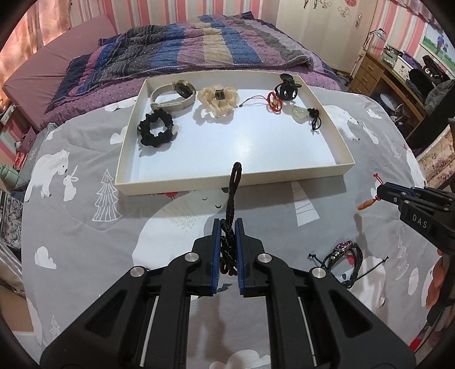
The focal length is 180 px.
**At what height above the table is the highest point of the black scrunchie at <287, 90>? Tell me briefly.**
It reaches 4.2 centimeters.

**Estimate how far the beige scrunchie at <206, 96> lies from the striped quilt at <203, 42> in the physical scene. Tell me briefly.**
Around 108.8 centimeters, point to point.

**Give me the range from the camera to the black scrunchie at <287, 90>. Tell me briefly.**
Depth: 28.9 centimeters.

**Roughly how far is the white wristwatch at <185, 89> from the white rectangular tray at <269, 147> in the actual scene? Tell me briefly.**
17.2 centimeters or so.

